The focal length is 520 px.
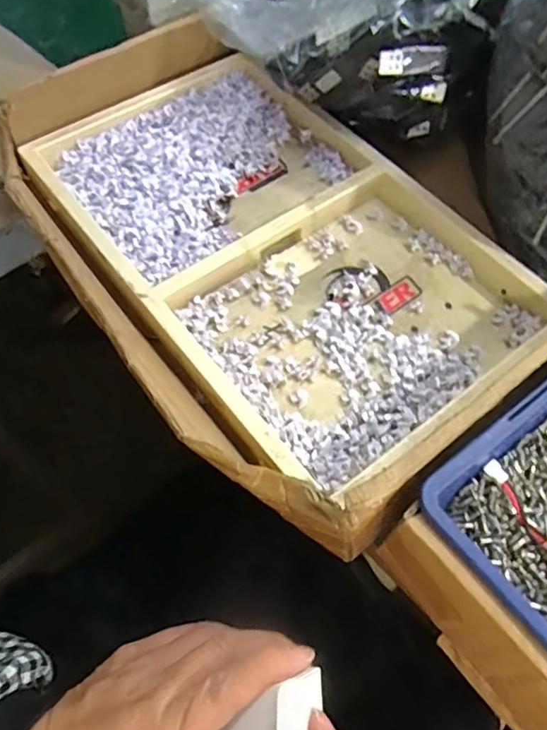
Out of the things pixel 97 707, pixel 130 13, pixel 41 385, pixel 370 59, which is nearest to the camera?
pixel 97 707

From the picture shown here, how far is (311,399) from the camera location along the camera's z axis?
0.290 m

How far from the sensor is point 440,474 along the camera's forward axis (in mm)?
217

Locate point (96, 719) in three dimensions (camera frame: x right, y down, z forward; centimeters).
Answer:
(-8.0, 15.9, 22.2)

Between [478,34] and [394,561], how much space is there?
0.330 metres

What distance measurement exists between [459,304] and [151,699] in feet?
0.900

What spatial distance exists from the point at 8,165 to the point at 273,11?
19.1 centimetres

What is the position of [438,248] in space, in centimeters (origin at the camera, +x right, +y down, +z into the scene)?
(10.7, -7.5, 34.4)

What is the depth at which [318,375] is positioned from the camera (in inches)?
11.72

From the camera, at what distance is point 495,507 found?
227 mm

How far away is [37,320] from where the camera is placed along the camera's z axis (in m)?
1.197

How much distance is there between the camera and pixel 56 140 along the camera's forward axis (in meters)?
0.376

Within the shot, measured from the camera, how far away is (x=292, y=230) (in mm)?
340

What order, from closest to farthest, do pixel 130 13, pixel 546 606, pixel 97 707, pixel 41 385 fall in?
pixel 546 606 < pixel 97 707 < pixel 130 13 < pixel 41 385

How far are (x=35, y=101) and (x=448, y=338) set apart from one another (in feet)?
1.017

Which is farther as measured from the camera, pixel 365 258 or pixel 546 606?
pixel 365 258

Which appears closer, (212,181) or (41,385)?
(212,181)

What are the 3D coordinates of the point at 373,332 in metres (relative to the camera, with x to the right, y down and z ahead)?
(0.060, -0.019, 0.311)

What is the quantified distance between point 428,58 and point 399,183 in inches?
2.85

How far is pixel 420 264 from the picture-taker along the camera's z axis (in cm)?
34.4

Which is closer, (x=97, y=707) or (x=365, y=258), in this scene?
(x=97, y=707)

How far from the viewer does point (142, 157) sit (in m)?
0.362

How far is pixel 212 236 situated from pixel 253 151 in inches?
3.37
